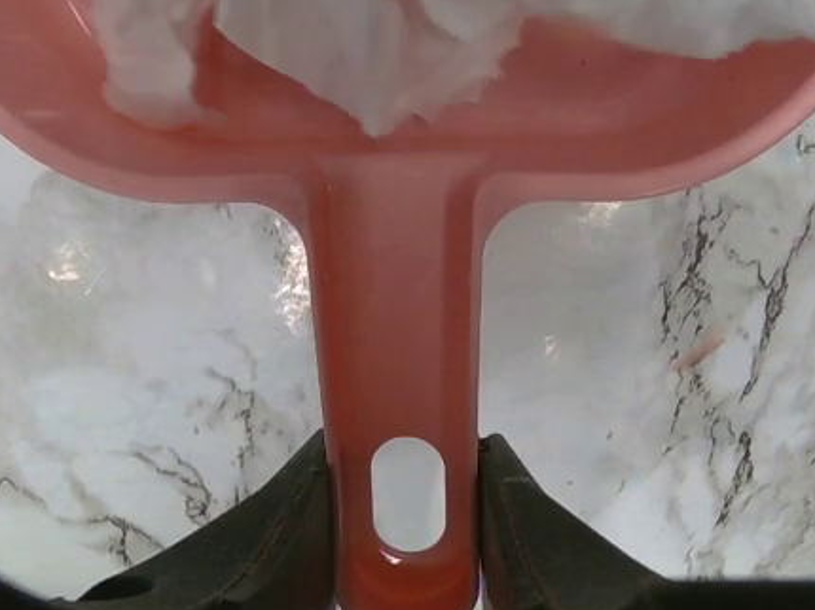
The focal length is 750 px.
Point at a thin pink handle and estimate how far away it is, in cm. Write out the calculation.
Pixel: (395, 256)
Edge pixels: (323, 405), (476, 391)
Apparent size = sqrt((476 - 323)^2 + (405 - 391)^2) = 154 px
Physical size: about 2.5 cm
Depth = focal length * physical size / apparent size = 750 * 2.5 / 154 = 12.2 cm
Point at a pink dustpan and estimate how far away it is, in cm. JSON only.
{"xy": [588, 120], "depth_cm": 12.8}
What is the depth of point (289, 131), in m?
0.126
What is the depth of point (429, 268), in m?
0.114
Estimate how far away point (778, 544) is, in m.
0.200
